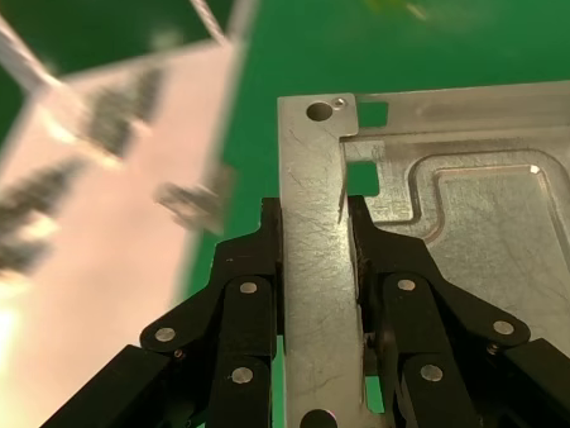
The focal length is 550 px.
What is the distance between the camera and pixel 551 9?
1.603ft

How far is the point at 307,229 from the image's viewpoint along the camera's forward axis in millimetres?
157

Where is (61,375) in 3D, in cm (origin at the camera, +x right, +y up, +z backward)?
(-24.6, -17.7, -60.1)

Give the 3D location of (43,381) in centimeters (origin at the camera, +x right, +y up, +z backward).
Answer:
(-26.6, -18.4, -60.1)

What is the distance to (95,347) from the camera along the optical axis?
1.984 ft

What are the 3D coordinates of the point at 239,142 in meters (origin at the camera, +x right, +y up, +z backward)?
(-0.044, 0.069, -0.531)

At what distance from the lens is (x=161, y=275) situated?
0.63 meters

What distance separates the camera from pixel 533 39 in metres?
0.48

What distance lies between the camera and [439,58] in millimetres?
502

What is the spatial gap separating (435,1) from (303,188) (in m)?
0.46

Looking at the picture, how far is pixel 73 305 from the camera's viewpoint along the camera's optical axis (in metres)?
0.65

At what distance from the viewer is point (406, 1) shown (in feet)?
1.84

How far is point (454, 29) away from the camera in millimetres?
516
